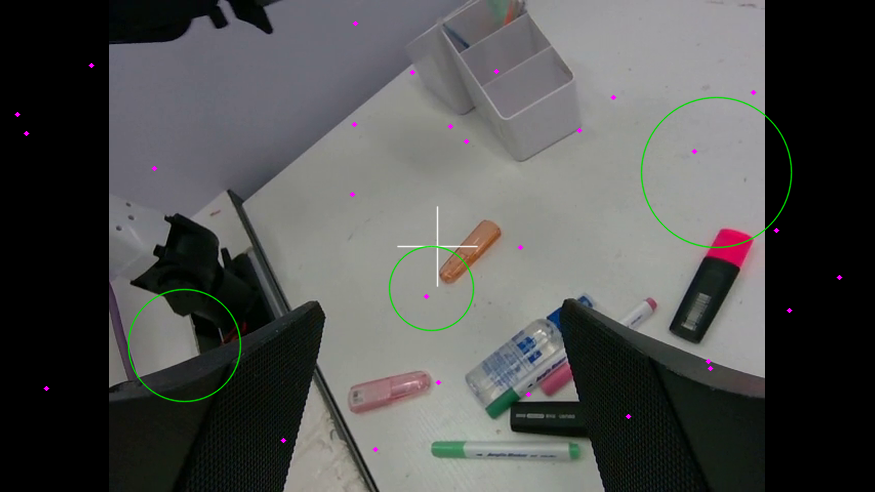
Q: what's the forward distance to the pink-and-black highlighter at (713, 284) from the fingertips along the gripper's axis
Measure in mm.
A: about 105 mm
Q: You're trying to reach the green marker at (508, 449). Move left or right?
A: right
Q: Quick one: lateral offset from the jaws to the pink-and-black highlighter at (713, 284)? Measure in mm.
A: right by 218 mm
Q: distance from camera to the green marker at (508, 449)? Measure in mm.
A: about 321 mm
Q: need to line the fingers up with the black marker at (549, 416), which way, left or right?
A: right
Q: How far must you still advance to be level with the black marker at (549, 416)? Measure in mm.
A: about 22 mm
